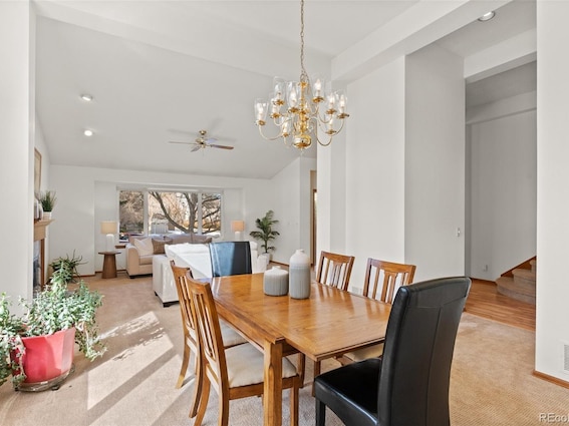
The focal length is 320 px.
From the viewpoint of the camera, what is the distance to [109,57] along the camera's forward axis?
3.86m

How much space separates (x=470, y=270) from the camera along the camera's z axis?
19.5 ft

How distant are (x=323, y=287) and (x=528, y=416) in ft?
4.68

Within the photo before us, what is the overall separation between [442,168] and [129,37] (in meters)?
3.70

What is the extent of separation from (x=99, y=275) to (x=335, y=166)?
544 cm

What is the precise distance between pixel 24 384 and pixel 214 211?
6653 millimetres

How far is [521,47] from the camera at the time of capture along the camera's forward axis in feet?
11.8

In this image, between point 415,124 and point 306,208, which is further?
point 306,208

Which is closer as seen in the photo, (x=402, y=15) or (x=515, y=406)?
(x=515, y=406)

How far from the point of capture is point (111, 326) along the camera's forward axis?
3.45 m

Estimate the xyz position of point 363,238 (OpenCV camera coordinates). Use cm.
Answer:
(101, 32, 406)

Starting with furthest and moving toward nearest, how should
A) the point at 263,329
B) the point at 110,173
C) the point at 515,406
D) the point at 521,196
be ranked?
the point at 110,173, the point at 521,196, the point at 515,406, the point at 263,329

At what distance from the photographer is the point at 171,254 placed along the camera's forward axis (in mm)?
4617

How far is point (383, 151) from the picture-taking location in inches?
150

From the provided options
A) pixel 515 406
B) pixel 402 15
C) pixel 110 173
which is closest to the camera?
pixel 515 406

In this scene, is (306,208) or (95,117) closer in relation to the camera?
(95,117)

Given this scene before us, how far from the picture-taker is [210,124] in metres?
5.66

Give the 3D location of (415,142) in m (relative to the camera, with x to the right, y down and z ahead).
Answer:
(1.51, -0.81, 3.66)

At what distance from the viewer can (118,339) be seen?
3082 millimetres

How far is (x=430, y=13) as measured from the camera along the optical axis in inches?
114

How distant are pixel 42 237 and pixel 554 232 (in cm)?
549

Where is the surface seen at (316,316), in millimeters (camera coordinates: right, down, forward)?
(169, 543, 1670)

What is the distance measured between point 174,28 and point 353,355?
321 cm
